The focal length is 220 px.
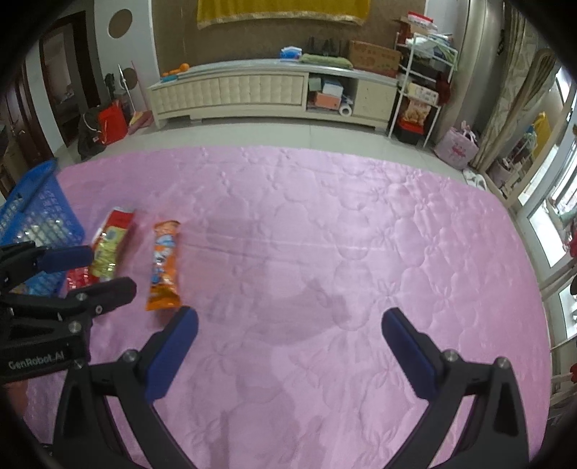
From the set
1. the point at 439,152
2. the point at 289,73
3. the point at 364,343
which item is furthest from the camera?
the point at 439,152

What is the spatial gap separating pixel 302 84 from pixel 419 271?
1.298 meters

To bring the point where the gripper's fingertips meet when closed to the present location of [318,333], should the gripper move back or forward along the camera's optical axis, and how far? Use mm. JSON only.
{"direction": "forward", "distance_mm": 45}

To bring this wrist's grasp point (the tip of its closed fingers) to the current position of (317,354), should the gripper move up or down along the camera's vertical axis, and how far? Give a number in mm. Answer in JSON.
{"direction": "down", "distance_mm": 52}

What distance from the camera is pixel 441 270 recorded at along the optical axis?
0.210 meters

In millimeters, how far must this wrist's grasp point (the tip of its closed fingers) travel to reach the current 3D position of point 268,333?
60

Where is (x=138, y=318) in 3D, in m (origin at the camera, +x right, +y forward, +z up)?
(-0.147, 0.170, -0.071)

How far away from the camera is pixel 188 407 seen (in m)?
0.130

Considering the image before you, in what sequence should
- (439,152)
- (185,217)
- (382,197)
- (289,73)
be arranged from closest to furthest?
(185,217), (382,197), (289,73), (439,152)

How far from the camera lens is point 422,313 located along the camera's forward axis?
18.2cm

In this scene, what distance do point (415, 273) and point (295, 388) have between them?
0.166m

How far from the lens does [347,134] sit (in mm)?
1204

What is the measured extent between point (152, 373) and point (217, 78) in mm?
1476

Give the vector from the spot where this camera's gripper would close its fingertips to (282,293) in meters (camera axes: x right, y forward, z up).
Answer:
(-0.007, 0.065, -0.007)

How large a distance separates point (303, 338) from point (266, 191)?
179mm

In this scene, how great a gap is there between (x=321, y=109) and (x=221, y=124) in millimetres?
658

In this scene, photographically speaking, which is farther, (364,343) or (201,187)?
(201,187)

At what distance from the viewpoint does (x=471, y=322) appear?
17.2cm

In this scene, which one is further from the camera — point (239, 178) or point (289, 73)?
point (289, 73)

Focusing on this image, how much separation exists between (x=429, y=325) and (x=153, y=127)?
193.1 centimetres

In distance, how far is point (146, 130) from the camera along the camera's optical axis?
1.283 meters

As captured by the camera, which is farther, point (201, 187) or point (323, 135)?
point (323, 135)

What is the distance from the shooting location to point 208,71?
0.963 m

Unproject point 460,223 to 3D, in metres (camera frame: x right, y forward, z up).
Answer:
(0.254, 0.255, 0.032)

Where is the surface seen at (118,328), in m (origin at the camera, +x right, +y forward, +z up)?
(-0.172, 0.160, -0.083)

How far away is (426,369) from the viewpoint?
0.199ft

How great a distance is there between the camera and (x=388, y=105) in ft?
3.579
